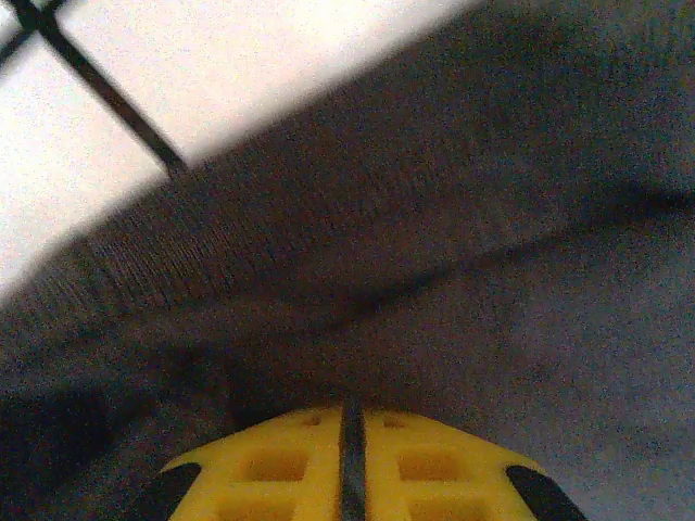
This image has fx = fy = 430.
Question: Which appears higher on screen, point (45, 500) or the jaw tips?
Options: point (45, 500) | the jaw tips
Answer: the jaw tips

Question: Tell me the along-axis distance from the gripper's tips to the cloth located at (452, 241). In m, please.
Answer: 0.016 meters

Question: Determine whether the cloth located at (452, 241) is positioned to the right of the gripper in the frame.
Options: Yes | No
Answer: Yes

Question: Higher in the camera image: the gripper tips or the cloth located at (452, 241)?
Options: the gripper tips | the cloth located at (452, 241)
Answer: the cloth located at (452, 241)

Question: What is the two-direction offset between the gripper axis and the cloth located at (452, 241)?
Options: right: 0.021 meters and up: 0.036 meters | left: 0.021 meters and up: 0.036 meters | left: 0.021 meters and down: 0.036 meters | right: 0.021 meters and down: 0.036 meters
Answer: right: 0.021 meters and up: 0.036 meters

